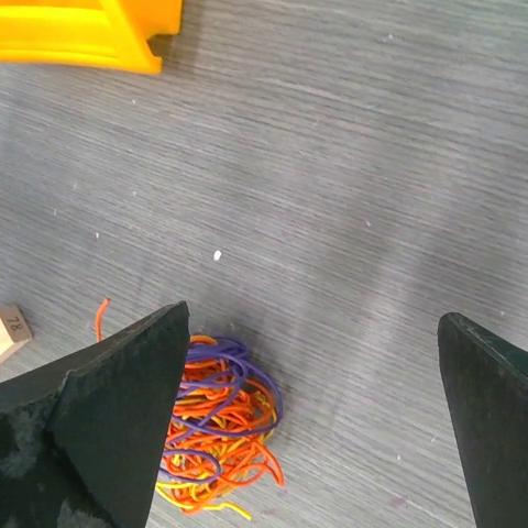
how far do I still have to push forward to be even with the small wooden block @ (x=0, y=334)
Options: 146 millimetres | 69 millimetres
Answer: 69 millimetres
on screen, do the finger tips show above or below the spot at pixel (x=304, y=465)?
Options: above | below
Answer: above
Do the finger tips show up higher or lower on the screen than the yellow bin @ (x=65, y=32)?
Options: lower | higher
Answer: lower
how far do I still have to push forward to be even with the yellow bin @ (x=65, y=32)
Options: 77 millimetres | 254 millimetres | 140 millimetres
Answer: 140 millimetres
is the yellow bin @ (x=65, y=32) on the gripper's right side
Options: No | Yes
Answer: No
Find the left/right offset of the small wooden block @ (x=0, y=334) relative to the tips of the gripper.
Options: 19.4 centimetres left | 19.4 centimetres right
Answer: 19.4 centimetres left
